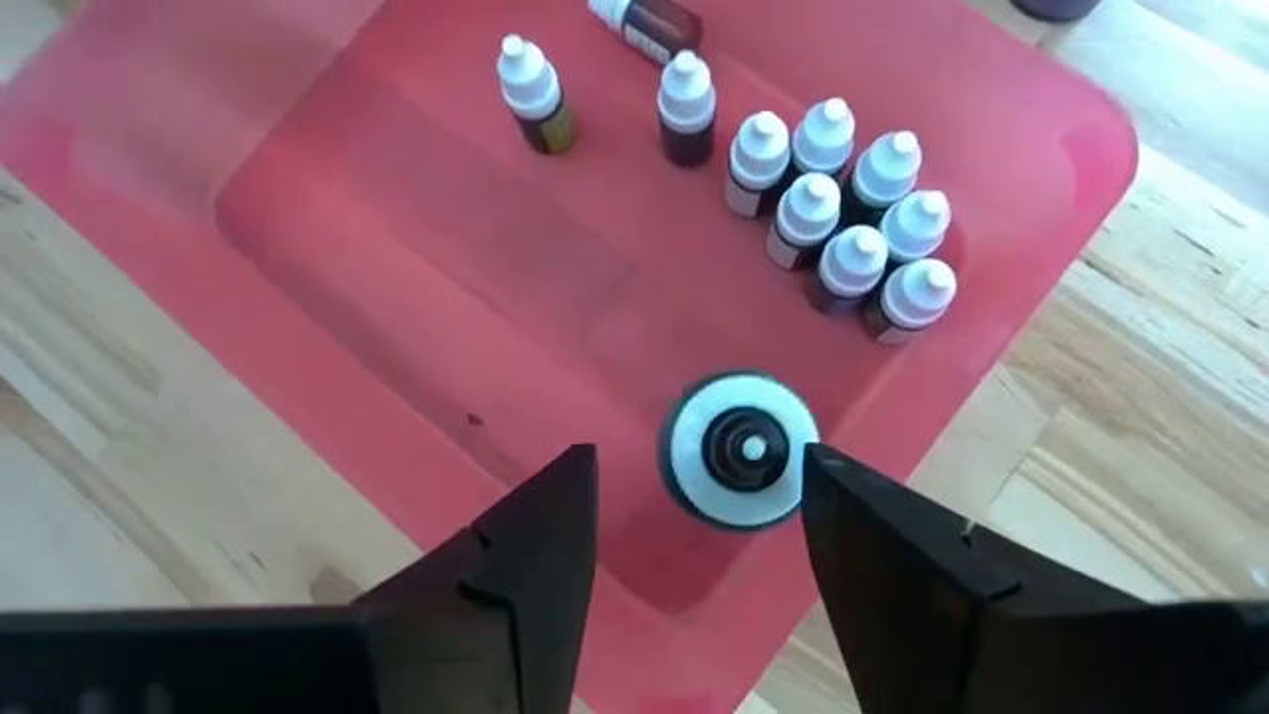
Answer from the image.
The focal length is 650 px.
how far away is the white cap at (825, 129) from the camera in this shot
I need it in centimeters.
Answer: I'd estimate 18 cm.
